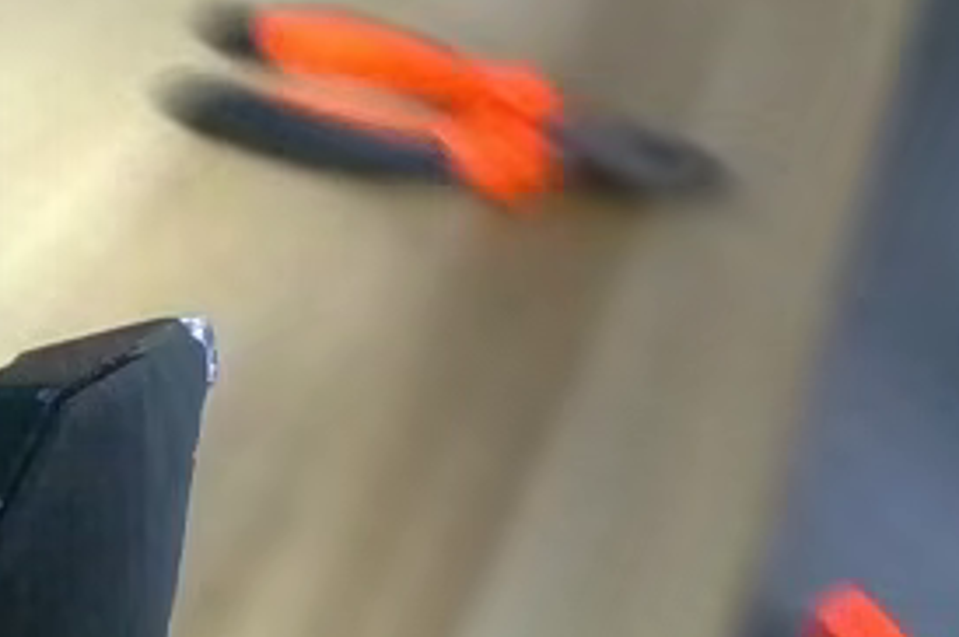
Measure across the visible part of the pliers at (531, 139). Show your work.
Actual size: about 12.9 cm
Edges: (285, 78), (716, 186)
Size in pixels = sqrt((716 - 285)^2 + (186 - 78)^2) = 444 px
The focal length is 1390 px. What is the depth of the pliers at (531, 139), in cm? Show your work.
Depth = focal length * actual size / size in pixels = 1390 * 12.9 / 444 = 40.4 cm
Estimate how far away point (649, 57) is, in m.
0.44
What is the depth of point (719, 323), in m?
0.37
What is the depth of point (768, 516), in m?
0.34
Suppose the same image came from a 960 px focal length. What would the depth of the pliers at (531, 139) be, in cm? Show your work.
Depth = focal length * actual size / size in pixels = 960 * 12.9 / 444 = 27.9 cm
